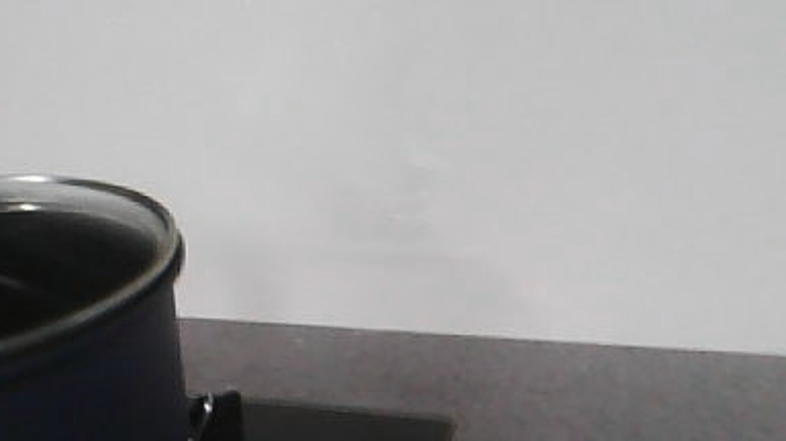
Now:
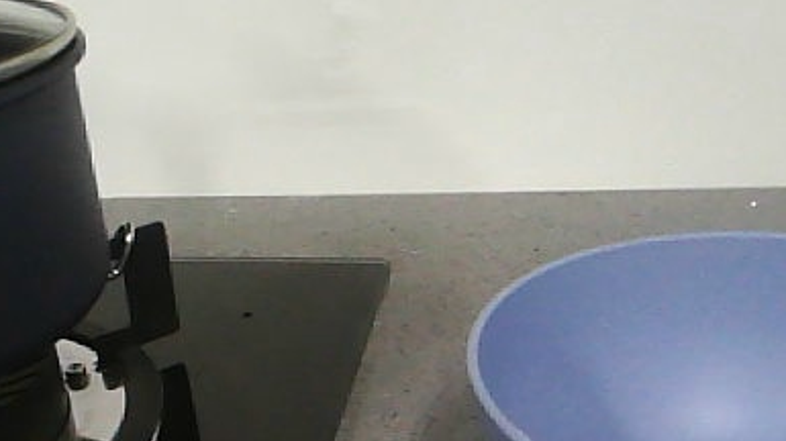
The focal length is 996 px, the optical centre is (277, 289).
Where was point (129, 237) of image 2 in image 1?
[207, 407]
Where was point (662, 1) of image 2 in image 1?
[735, 172]
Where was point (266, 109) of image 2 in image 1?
[336, 245]
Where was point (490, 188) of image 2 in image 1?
[554, 336]
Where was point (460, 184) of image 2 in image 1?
[524, 330]
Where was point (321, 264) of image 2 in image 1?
[385, 416]
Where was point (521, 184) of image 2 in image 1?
[585, 334]
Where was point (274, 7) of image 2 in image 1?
[350, 151]
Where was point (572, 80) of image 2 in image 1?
[641, 240]
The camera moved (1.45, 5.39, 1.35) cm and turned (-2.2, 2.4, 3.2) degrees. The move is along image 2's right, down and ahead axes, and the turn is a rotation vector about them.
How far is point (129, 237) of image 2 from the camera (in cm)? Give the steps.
Match in image 1: (207, 407)
Lens distortion: small
Corrected for the turn = (207, 407) rotated by (2.2, -2.4, -3.2) degrees = (171, 374)
Parallax in y = 374 - 237 = 137 px
Pixels from centre = 374 - 289 = 85 px
Depth = (focal length · move down - pixels from centre · move ahead) / parallax = (996 · 5.39 - 85 · 1.35) / 137 = (5368.44 - 114.75) / 137 = 5253.69 / 137 = 38.3 cm
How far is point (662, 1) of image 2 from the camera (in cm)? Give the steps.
Match in image 1: (735, 172)
Lens distortion: small
Corrected for the turn = (735, 172) rotated by (2.2, -2.4, -3.2) degrees = (680, 112)
Parallax in y = 112 - 1 = 111 px
Pixels from centre = 112 - 289 = -177 px
Depth = (focal length · move down - pixels from centre · move ahead) / parallax = (996 · 5.39 - (-177) · 1.35) / 111 = (5368.44 - (-238.95)) / 111 = 5607.39 / 111 = 50.5 cm
